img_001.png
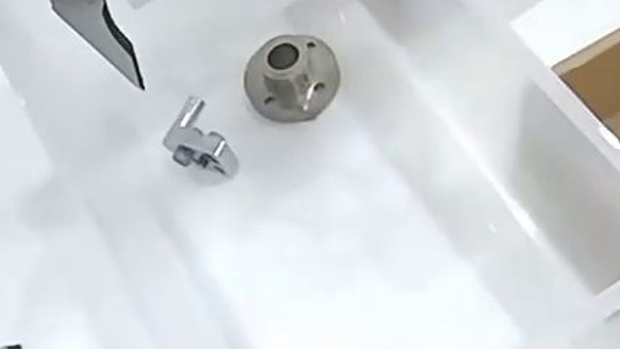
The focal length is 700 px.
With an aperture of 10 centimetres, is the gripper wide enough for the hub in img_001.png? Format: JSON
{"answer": true}
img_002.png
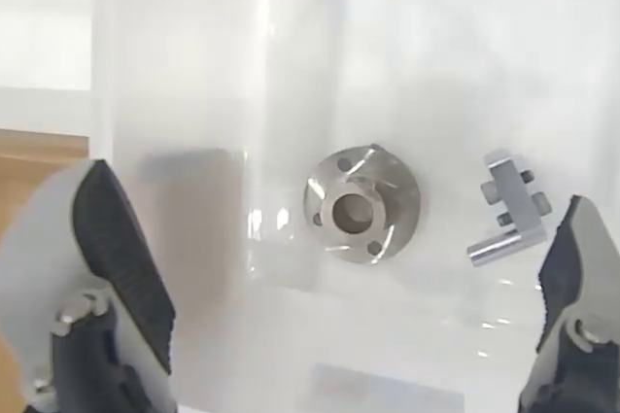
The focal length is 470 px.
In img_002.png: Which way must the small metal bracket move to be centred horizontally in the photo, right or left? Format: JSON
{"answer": "left"}
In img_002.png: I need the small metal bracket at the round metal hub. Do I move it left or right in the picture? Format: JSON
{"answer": "left"}
